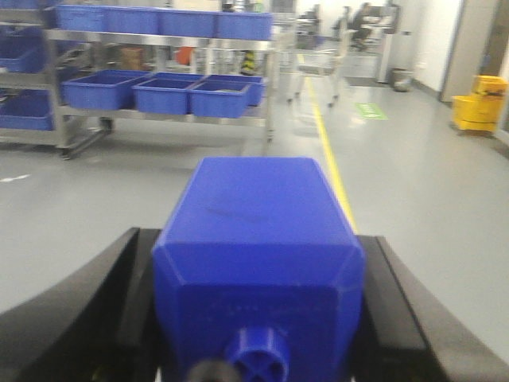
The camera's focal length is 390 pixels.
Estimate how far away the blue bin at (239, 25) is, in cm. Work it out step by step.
True size ≈ 32.2 cm
Edges: (218, 24), (271, 27)
Size in pixels = sqrt((271 - 218)^2 + (27 - 24)^2) = 53 px
Distance from the camera = focal length * true size / size in pixels = 390 * 32.2 / 53 = 236.9 cm
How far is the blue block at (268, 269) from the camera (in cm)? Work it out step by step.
True size ≈ 4.2 cm
Edges: (154, 269), (363, 269)
Size in pixels = 363 - 154 = 209 px
Distance from the camera = focal length * true size / size in pixels = 390 * 4.2 / 209 = 7.8 cm
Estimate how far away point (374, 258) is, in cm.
9.9
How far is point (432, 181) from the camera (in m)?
2.684
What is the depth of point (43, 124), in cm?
274.8
